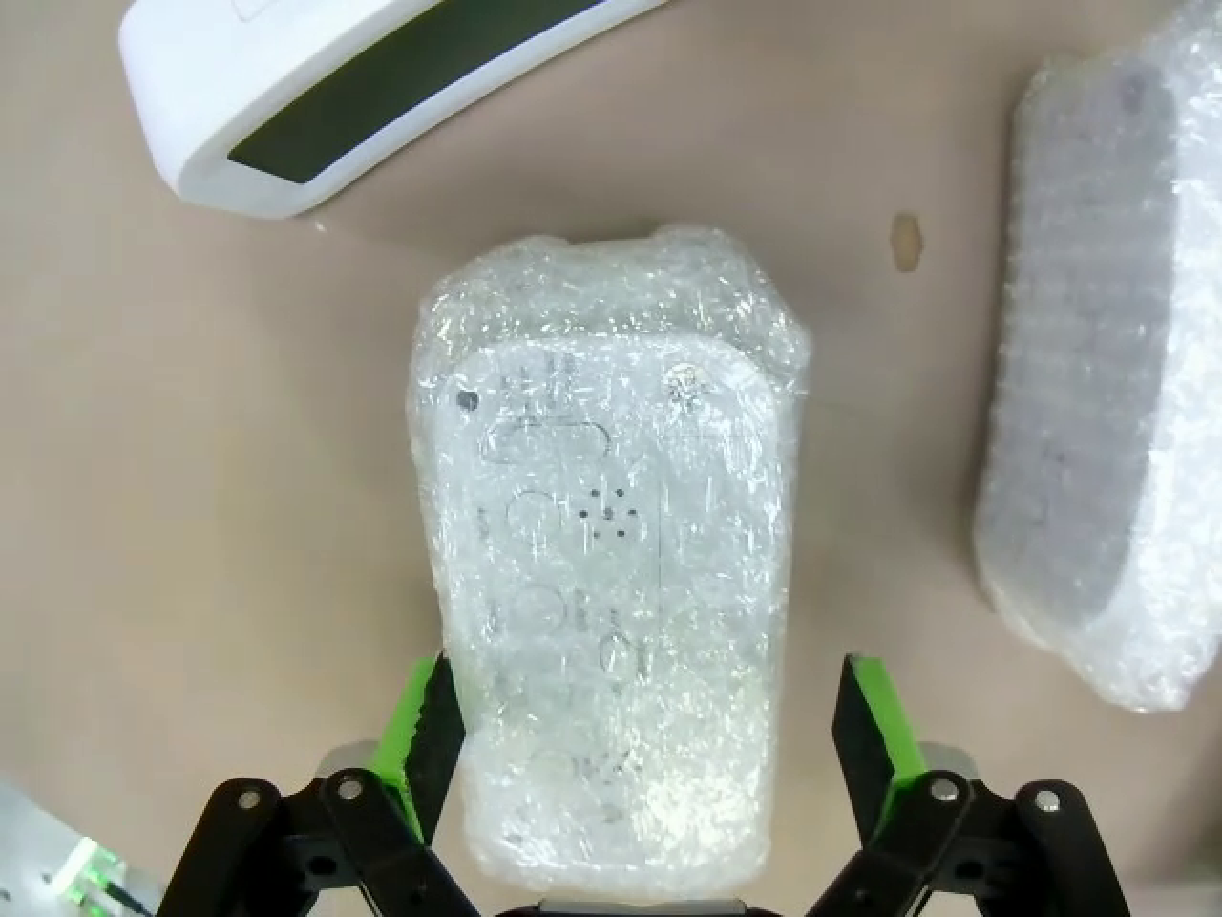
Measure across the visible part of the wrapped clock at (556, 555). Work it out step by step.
True size ≈ 7.6 cm
Endpoints: (428, 545), (790, 574)
Size in the image = √((790 - 428)² + (574 - 545)²) = 363 px
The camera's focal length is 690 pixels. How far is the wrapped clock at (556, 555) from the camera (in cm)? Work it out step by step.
Depth = focal length × true size / size in the image = 690 × 7.6 / 363 = 14.4 cm
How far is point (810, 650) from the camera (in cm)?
20.1
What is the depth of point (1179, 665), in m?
0.117
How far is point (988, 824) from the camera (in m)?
0.082
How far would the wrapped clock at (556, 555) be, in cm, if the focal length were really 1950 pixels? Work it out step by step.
Depth = focal length × true size / size in the image = 1950 × 7.6 / 363 = 40.8 cm
